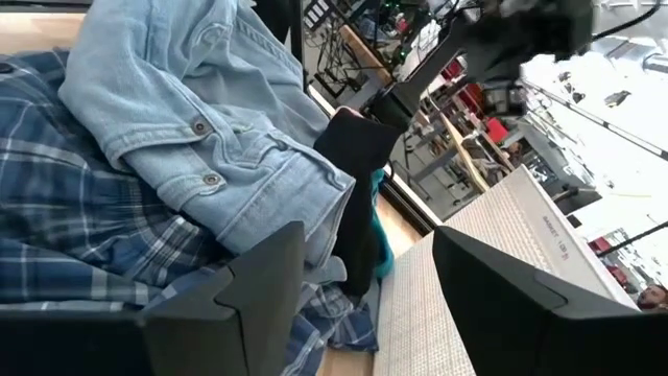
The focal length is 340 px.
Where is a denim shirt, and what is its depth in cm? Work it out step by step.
Position in the image: (193, 108)
Endpoints: (85, 19), (345, 203)
Size in the image = √((345 - 85)² + (203 - 19)²) = 319 px
Actual size ≈ 20.1 cm
Depth = focal length · actual size / size in the image = 340 · 20.1 / 319 = 21.4 cm
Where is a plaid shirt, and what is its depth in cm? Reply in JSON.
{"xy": [102, 252], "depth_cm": 16.8}
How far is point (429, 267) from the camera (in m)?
0.363
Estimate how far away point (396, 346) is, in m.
0.318
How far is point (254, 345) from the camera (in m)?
0.067
